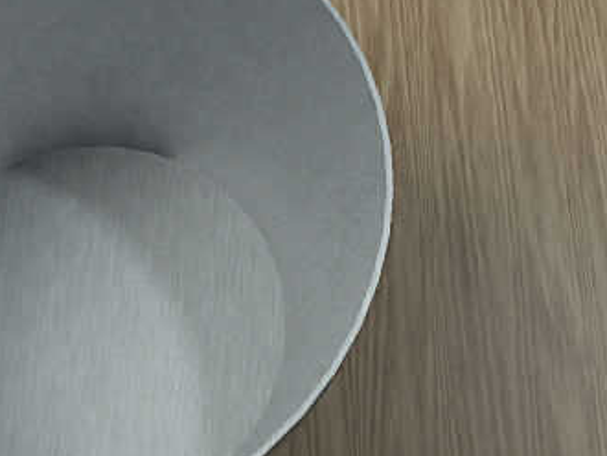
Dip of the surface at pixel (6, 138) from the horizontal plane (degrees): 72 deg
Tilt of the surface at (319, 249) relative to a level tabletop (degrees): 75 deg
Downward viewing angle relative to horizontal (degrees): 66 deg
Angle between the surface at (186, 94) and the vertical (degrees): 16 deg
